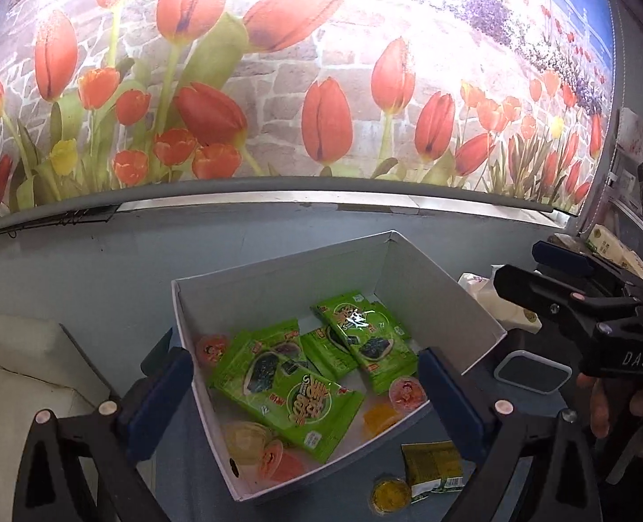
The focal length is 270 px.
The distance from the camera to the olive-green packet at (434,464) is 8.3 inches.
The estimated distance from the open white box at (293,273) to the olive-green packet at (434,464) is 10.7 inches.
Relative to the camera, the white-rimmed dark tray at (532,371) sits at a depth of 11.0 inches.
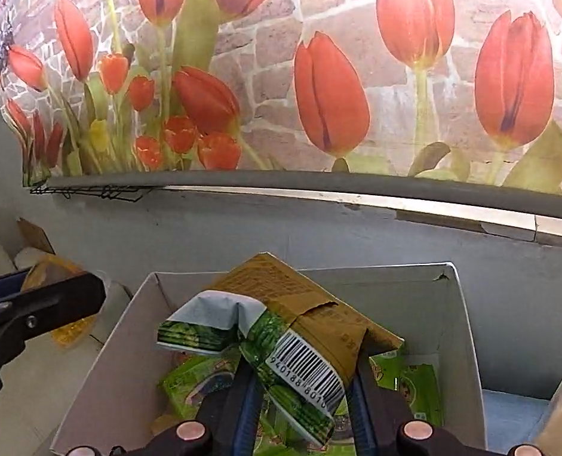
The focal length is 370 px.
The distance from the camera to the blue table at (510,410) is 10.3 inches.
The estimated distance from the white cardboard box at (463,332) to the point at (260,83) is 10.2 inches.
Relative to the camera, the white cardboard box at (463,332) sits at a depth of 9.0 inches.
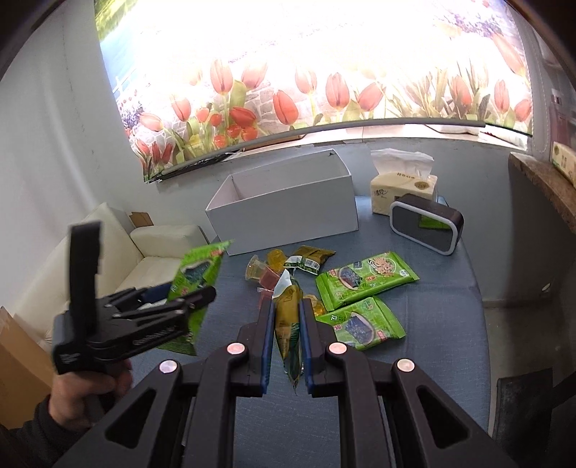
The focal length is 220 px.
The distance from the camera to the tissue box at (403,187) is 14.6 inches.
The estimated distance from the tissue box at (403,187) to the cream sofa at (119,252) is 55.9 inches.
Relative to the camera, the cream sofa at (119,252) sits at a depth of 42.1 inches.
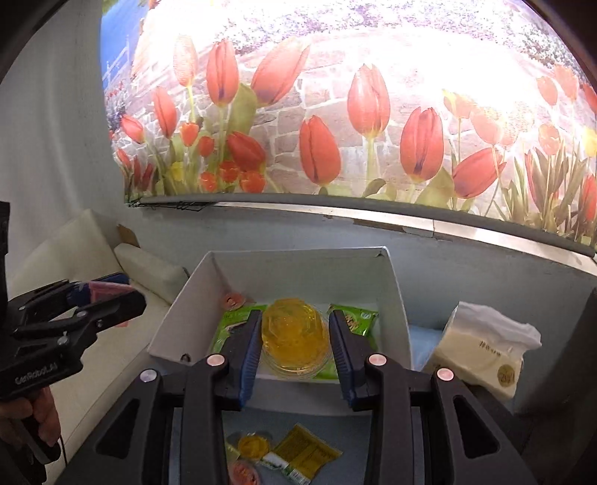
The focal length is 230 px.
The distance from the camera to the yellow packet at (304,453) is 7.6 inches.
The estimated distance from the tissue pack at (481,351) to the point at (278,263) is 12.5 inches.
Relative to the camera, the point at (475,174) sits at a depth of 8.3 inches.
